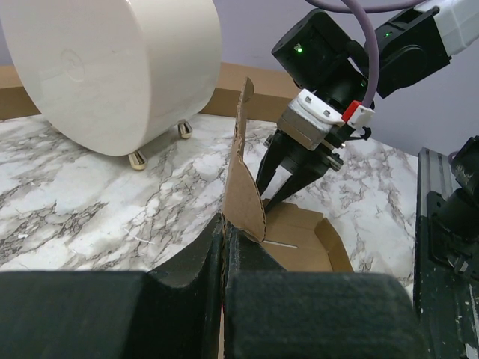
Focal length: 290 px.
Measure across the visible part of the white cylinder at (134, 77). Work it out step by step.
Actual size ≈ 26.9 cm
Edge pixels: (20, 77), (216, 77)
Apparent size = 216 - 20 = 196 px
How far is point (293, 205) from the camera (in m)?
0.409
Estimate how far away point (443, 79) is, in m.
0.635
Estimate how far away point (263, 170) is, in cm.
34.2
